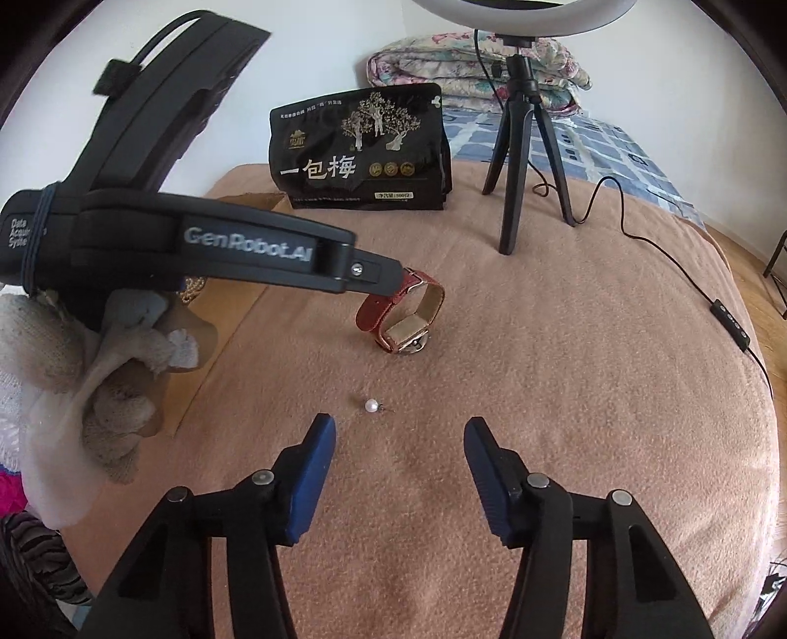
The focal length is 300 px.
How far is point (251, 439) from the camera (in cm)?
18.4
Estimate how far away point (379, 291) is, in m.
0.139
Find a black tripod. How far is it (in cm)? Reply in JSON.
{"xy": [523, 102], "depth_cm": 19.9}
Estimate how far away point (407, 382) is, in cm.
19.9
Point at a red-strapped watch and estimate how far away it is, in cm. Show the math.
Position in the image: (408, 335)
Opposite edges: (378, 343), (430, 277)
Size in pixels = √((430 - 378)² + (343 - 277)²) = 84 px
Real size ≈ 5.6 cm
Distance = focal length × real size / size in pixels = 300 × 5.6 / 84 = 20.0 cm
